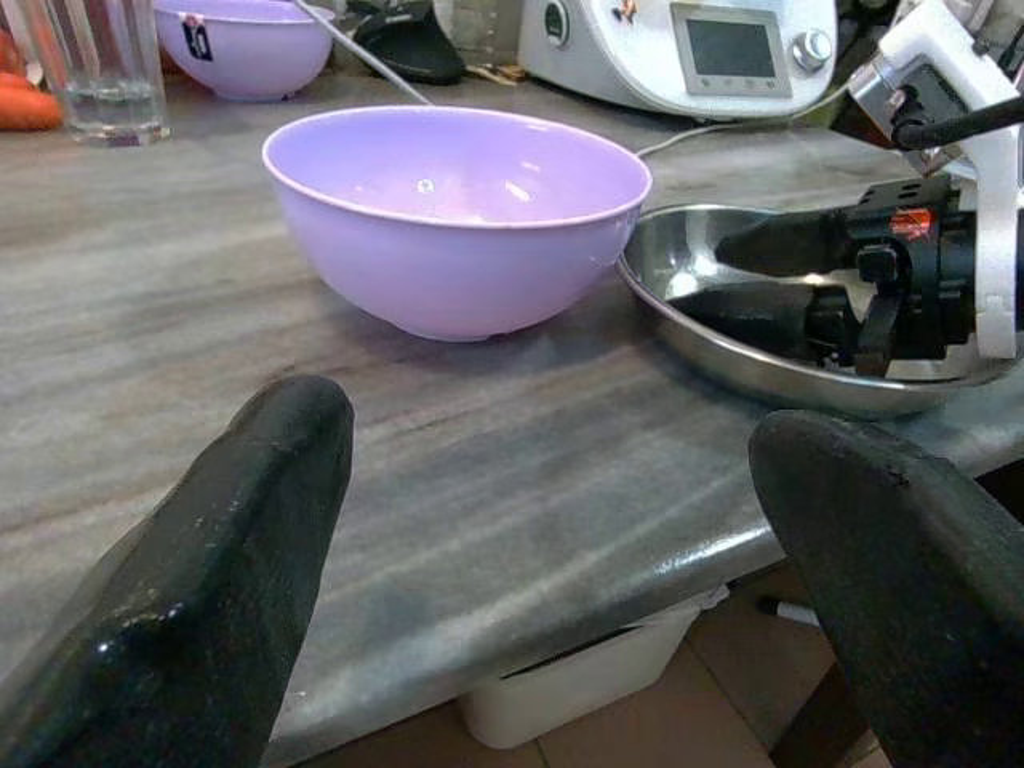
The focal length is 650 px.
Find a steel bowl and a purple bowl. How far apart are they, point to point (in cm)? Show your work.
Steel bowl: pixel (666, 263), depth ≈ 30.8 cm
Purple bowl: pixel (468, 252), depth ≈ 19.3 cm
Difference in the image plane ≈ 8.7 cm
Depth difference = 30.8 − 19.3 = 11.5 cm
Total distance = √(difference in the image plane² + depth difference²) = √(8.7² + 11.5²) = 14.4 cm
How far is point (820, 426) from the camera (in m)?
0.09
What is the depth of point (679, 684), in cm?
90.8
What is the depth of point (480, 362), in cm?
24.3
